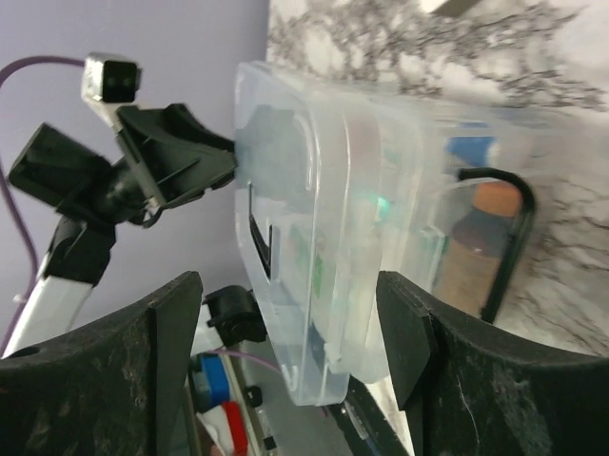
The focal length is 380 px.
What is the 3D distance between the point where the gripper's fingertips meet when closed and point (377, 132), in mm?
80

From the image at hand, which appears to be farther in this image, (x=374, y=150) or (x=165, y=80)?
(x=165, y=80)

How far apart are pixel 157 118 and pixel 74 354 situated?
346 mm

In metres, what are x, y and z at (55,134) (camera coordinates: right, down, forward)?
(-0.245, -0.093, 0.362)

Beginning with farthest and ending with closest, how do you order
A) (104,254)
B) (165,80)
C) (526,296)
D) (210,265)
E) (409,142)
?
(210,265) → (165,80) → (104,254) → (526,296) → (409,142)

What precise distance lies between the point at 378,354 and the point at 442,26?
0.252 m

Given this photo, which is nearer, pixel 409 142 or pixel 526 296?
pixel 409 142

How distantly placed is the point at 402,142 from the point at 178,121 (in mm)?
285

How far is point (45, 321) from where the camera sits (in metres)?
0.438

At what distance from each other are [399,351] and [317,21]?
46.2 cm

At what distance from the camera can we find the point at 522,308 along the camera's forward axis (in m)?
0.258

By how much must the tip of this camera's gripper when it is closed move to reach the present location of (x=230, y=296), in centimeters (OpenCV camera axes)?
(-11.3, 8.8, 44.4)

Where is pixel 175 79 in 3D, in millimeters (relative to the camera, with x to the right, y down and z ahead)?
(-222, -256, 632)

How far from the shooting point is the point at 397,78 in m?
0.346

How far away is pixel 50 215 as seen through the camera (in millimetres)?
658

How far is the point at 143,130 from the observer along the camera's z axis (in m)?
0.335

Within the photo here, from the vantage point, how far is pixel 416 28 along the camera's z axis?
0.315m

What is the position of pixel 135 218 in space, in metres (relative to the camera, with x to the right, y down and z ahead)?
(-0.192, -0.013, 0.419)

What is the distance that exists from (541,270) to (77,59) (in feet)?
2.170

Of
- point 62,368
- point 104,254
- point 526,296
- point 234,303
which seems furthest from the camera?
point 234,303

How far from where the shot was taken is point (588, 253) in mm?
214

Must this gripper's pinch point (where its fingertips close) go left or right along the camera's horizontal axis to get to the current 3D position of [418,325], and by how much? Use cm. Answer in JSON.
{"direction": "right", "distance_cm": 3.5}

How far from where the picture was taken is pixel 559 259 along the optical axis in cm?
23.0

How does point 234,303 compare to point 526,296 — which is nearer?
point 526,296

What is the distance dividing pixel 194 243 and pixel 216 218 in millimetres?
75

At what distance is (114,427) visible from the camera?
3.03 inches

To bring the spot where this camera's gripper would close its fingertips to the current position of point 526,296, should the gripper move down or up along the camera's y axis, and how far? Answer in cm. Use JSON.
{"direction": "down", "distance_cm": 2.8}
